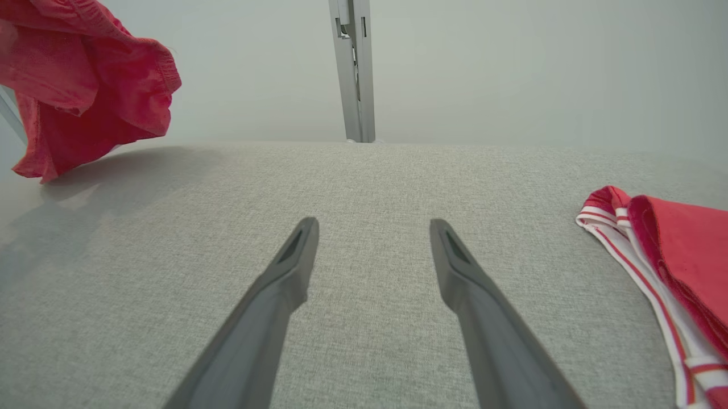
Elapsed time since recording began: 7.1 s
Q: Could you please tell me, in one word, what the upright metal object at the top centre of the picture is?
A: Post
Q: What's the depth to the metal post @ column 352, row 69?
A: 24.2 in
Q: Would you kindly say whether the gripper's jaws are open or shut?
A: They are open.
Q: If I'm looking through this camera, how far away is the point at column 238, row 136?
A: 30.1 in
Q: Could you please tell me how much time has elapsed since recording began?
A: 7.1 s
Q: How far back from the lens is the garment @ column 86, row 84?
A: 11.2 in
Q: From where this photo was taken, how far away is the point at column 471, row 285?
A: 3.0 in
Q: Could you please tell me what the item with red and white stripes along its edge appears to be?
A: It appears to be a piece of fabric, possibly a garment.
